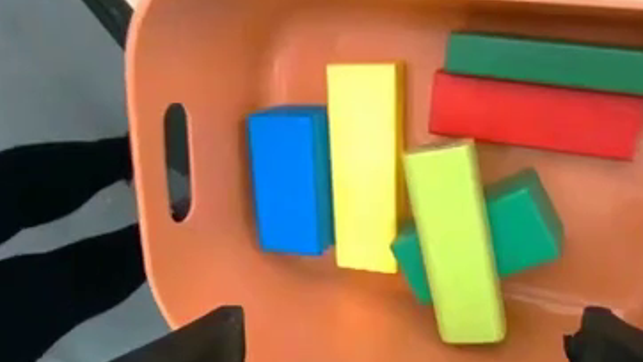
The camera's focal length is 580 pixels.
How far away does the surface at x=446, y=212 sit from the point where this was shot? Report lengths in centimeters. 20.4 cm
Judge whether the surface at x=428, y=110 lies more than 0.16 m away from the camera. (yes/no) yes
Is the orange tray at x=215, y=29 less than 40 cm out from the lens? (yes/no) yes
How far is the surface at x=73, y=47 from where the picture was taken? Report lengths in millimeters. 1403 mm
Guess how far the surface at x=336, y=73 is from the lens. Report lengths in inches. 9.2 in
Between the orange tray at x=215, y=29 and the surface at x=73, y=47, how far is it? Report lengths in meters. 1.322 m
